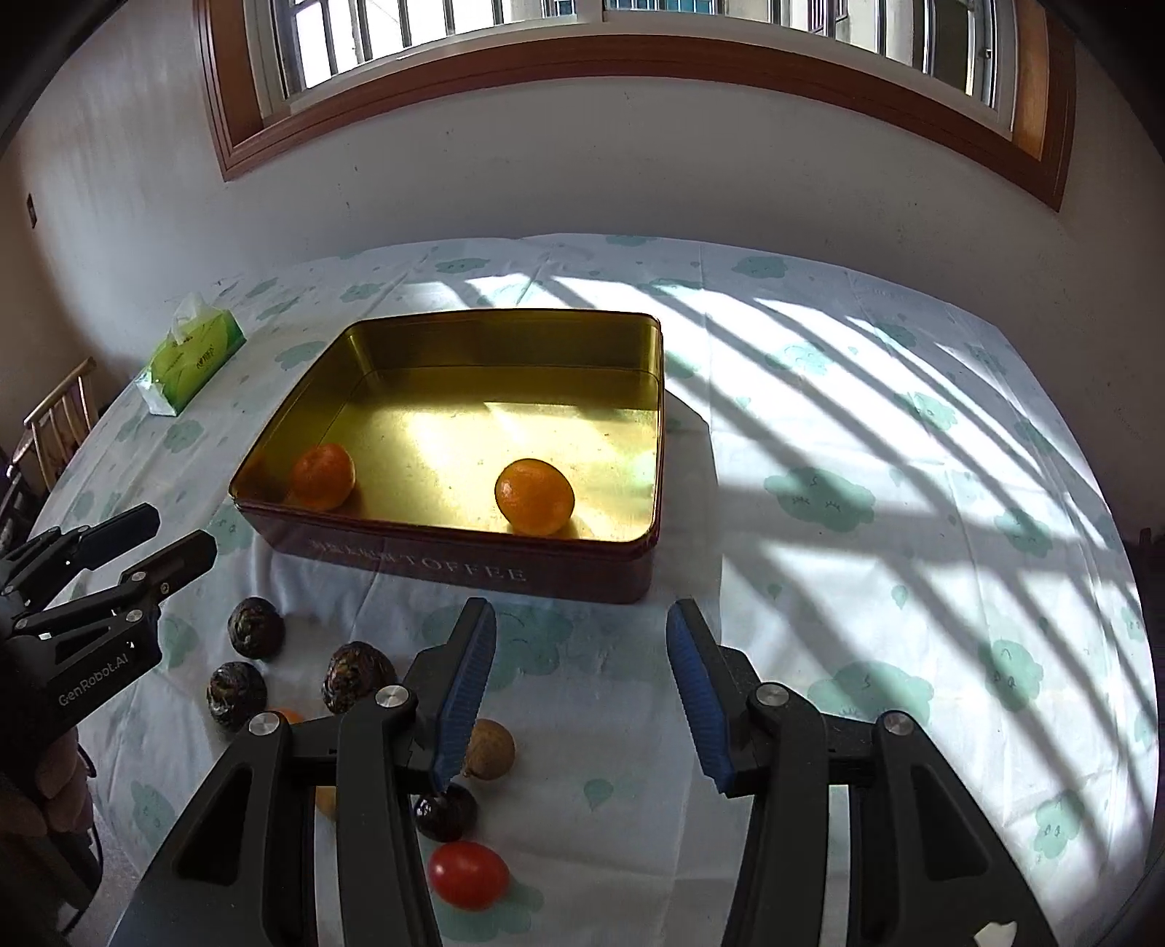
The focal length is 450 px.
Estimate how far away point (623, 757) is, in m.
0.160
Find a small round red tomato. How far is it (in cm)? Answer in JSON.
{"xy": [467, 873], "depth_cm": 11.2}
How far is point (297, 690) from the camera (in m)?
0.178
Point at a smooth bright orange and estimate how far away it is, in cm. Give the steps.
Location: (531, 491)
Endpoints: (506, 518), (563, 475)
Span in the image = √((563 − 506)² + (518 − 475)²) = 71 px
Real span ≈ 3.5 cm
Distance from the camera = focal length × real span ÷ span in the image = 450 × 3.5 ÷ 71 = 22.2 cm
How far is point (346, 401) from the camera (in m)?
0.312
